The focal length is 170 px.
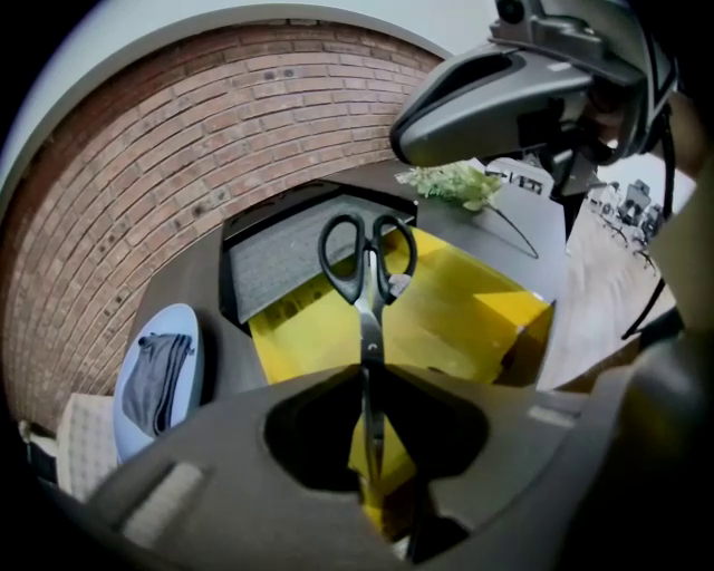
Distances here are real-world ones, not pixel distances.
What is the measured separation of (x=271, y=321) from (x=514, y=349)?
0.826 ft

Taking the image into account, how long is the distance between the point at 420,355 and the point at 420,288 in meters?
0.076

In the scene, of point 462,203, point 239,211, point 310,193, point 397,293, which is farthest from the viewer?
point 239,211

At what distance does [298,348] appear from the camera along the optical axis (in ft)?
0.496

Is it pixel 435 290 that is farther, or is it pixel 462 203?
pixel 462 203

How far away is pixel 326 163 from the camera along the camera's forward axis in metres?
0.612

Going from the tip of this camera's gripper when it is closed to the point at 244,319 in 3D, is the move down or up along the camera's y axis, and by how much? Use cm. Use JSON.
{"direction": "up", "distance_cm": 2.5}

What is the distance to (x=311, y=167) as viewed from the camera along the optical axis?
0.589 meters

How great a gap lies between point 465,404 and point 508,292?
5.17 inches

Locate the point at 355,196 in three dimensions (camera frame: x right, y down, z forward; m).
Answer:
(-0.014, -0.133, 0.242)

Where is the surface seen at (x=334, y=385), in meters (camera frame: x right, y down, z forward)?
(-0.015, 0.049, 0.073)

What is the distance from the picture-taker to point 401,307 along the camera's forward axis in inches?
6.70

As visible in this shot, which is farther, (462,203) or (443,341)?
(462,203)

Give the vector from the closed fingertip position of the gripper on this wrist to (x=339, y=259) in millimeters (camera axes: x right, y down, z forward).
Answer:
(-30, -74, 34)

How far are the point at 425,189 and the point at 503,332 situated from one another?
1.138ft

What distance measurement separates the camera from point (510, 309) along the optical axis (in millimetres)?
133

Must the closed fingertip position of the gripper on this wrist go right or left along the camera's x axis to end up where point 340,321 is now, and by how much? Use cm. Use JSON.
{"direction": "left", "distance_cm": 3.2}

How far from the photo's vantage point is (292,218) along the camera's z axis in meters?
0.223

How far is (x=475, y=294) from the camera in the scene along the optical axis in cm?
16.1

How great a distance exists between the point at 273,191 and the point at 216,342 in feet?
1.957

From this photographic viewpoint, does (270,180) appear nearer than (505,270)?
No

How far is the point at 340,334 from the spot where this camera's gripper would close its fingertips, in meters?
0.057

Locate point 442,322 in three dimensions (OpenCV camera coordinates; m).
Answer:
(0.075, 0.039, 0.152)

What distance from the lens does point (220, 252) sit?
158 millimetres

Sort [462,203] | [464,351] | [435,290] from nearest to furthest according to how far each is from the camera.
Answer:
[464,351] → [435,290] → [462,203]

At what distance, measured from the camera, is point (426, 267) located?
7.90 inches

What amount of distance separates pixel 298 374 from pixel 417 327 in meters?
0.119
